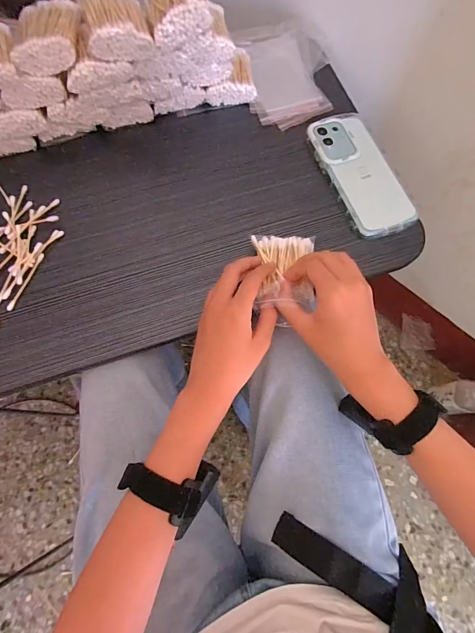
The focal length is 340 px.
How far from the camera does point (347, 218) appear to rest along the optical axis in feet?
1.306

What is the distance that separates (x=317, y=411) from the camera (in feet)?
1.176

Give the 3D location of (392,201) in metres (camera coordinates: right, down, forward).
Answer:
(0.181, -0.134, 0.403)

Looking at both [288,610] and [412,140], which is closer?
[288,610]

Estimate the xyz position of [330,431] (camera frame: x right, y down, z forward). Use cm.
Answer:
(9.8, 12.1, 35.7)

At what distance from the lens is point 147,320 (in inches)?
14.45

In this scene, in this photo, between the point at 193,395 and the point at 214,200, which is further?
the point at 214,200

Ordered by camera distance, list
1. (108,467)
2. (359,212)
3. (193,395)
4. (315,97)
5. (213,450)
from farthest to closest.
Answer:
1. (213,450)
2. (315,97)
3. (359,212)
4. (108,467)
5. (193,395)

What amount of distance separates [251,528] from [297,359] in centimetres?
19.4

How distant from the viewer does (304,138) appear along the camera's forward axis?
0.432m

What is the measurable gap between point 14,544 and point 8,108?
0.815m

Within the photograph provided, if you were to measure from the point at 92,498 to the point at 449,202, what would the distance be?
0.616 metres

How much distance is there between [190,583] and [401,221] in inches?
17.46

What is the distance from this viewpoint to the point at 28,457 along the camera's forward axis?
776 millimetres

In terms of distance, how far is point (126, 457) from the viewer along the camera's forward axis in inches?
13.30

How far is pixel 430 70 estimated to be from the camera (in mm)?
427

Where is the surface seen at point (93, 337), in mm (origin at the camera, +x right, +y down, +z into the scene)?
(-152, 23, 361)

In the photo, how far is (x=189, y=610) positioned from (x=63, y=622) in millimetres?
131

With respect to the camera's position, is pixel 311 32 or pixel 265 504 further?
pixel 311 32

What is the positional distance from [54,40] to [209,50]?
15.7cm

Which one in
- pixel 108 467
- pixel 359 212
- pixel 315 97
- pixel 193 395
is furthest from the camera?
pixel 315 97

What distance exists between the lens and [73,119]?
405mm

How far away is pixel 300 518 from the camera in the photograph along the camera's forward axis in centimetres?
34.7
